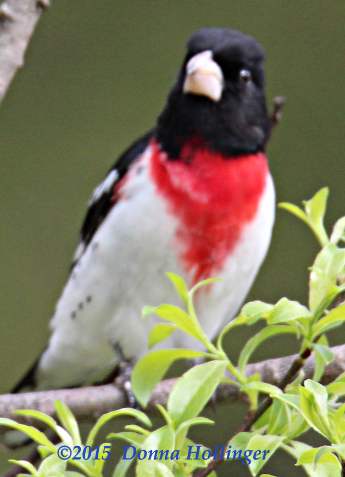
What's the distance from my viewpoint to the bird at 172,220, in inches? 13 inches
